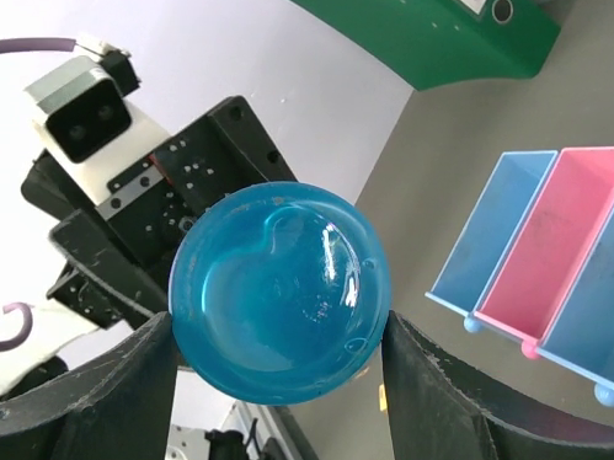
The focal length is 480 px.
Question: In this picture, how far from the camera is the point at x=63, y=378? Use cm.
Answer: 9.0

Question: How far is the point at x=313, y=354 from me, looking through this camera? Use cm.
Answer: 13.5

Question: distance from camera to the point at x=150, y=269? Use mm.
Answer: 276

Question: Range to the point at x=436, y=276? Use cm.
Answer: 61.6

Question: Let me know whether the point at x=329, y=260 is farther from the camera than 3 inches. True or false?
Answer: true

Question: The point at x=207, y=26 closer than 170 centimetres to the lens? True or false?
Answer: true

